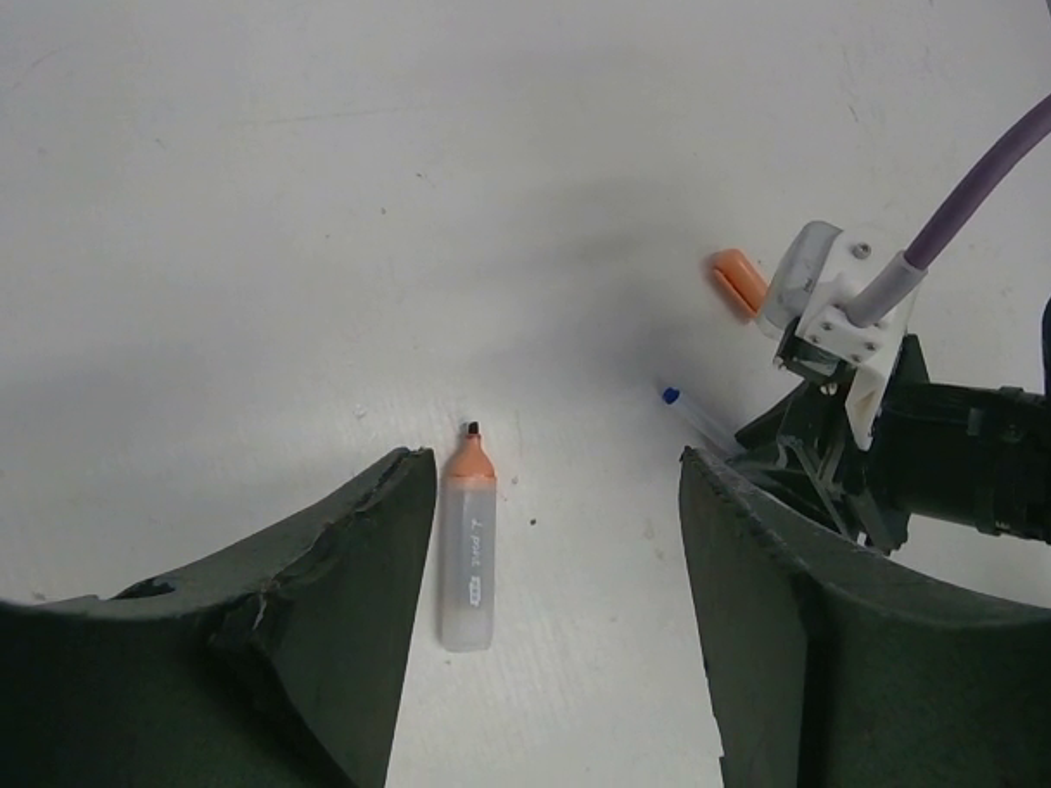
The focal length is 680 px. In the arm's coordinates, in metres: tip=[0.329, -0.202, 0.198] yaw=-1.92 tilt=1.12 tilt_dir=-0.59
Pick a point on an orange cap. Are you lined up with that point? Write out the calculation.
Orange cap: at (471, 463)
Spot straight below the gripper: (387, 484)
Error right in the picture: about 0.035 m
Error up in the picture: about 0.011 m
Picture right, in the arm's axes = (cos(yaw), sin(yaw)) = (cos(-1.92), sin(-1.92)) = (-0.342, -0.940)
Picture up, in the arm's axes = (-sin(yaw), cos(yaw)) = (0.940, -0.342)
Move = error right * picture right + error up * picture up = 0.035 * (-0.342, -0.940) + 0.011 * (0.940, -0.342) = (-0.002, -0.037) m
New position = tip + move = (0.329, -0.202) + (-0.002, -0.037) = (0.327, -0.239) m
Length of the move = sqrt((-0.002)^2 + (-0.037)^2) = 0.037 m
Lined up (within 0.02 m)? 0.037 >= 0.02, so no
